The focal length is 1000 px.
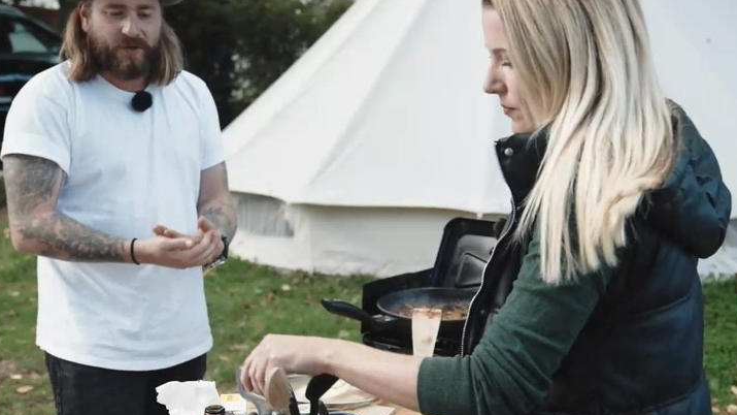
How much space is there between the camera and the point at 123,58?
9.53 ft

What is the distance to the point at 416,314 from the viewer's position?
2680mm

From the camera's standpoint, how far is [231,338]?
6.57 m

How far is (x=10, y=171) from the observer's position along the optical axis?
2.74m

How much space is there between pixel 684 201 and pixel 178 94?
1860 mm

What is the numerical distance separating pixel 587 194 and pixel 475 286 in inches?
59.1

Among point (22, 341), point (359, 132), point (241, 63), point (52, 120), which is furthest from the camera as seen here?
point (241, 63)

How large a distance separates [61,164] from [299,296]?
16.0 ft

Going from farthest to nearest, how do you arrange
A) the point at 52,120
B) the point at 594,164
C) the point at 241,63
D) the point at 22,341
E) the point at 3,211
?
1. the point at 241,63
2. the point at 3,211
3. the point at 22,341
4. the point at 52,120
5. the point at 594,164

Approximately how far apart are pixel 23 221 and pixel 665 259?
1.79 metres

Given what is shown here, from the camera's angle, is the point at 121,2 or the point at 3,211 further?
the point at 3,211

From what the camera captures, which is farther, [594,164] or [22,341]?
[22,341]

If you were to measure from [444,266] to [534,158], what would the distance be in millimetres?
1533

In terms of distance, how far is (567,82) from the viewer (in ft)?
5.61

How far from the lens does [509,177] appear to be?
1.72 m

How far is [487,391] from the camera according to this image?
1.64 meters

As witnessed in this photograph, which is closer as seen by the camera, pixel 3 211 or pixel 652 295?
pixel 652 295

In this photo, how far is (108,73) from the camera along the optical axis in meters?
2.92

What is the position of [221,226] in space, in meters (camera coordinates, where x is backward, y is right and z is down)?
(-3.14, -0.46, 0.06)

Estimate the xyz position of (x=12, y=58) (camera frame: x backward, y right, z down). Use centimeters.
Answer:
(-1215, -432, -181)

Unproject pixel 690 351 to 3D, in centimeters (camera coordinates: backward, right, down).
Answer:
(-178, 57, 26)

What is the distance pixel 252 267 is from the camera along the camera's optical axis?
27.3 feet

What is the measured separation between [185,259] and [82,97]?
1.81 ft
